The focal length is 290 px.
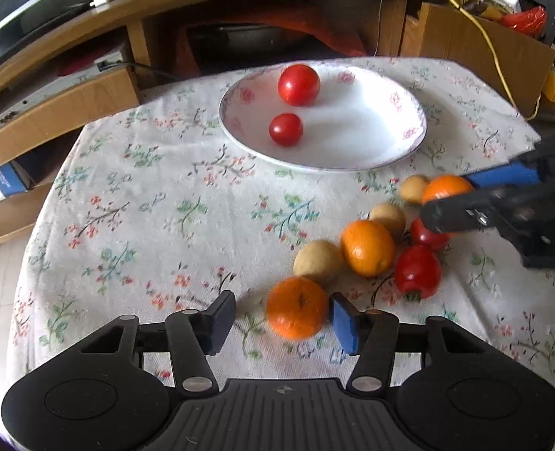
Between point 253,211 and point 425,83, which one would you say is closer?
point 253,211

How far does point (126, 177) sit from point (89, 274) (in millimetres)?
99

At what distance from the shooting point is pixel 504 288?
0.16 meters

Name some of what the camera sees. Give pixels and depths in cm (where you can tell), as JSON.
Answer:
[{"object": "cardboard box", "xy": [477, 50], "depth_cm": 34.1}, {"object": "white floral plate", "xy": [362, 166]}, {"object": "flowered tablecloth", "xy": [150, 212], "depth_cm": 20.8}]

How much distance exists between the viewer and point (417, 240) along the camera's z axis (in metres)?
0.17

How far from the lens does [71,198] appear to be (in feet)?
0.72

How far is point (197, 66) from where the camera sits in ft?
1.21

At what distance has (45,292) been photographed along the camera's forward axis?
0.16 metres

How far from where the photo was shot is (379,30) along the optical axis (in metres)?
0.44

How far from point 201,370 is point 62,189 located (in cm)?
26.4

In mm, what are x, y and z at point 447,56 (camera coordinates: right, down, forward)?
(284, -288, 361)

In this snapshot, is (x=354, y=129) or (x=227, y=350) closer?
(x=227, y=350)

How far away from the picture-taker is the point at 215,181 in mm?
225

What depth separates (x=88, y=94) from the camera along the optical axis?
0.27 meters

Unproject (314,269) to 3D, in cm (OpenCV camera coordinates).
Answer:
(2.1, 2.5, 16.1)

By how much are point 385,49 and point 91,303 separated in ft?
1.93

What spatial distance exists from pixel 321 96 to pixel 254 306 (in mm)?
229

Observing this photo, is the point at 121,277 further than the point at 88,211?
No
